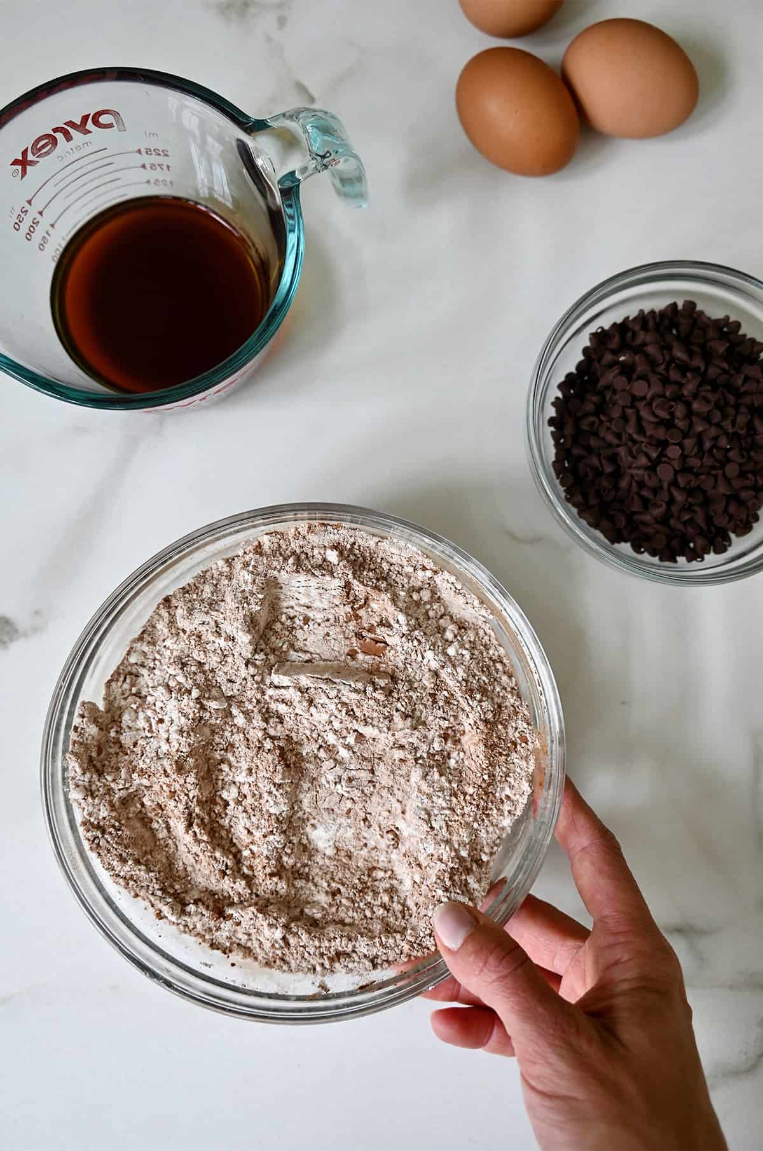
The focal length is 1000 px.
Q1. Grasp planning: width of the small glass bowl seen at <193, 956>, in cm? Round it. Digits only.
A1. 19

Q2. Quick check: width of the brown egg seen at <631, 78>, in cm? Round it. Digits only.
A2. 4

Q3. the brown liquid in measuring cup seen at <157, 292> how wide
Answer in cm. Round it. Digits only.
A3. 8

